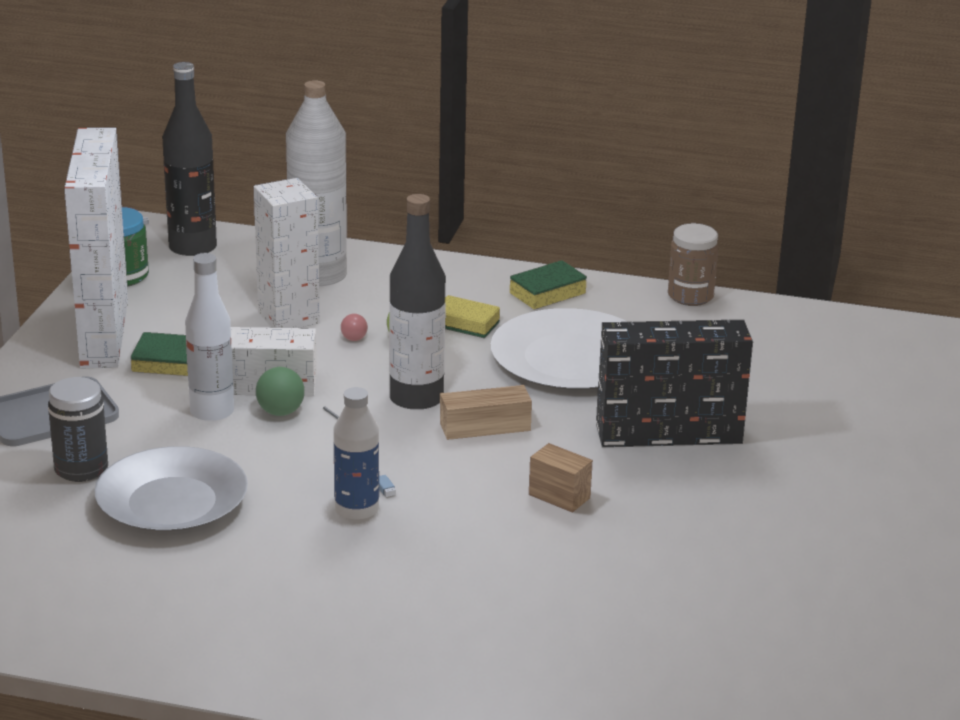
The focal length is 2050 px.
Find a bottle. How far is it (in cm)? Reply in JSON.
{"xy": [417, 315], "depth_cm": 274.5}
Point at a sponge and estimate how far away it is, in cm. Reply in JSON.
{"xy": [548, 284], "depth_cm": 308.3}
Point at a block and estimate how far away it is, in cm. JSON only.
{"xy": [560, 477], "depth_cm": 259.4}
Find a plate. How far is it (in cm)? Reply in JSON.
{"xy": [171, 487], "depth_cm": 262.9}
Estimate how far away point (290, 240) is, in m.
2.935
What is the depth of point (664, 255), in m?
5.229
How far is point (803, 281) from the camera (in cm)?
478.3
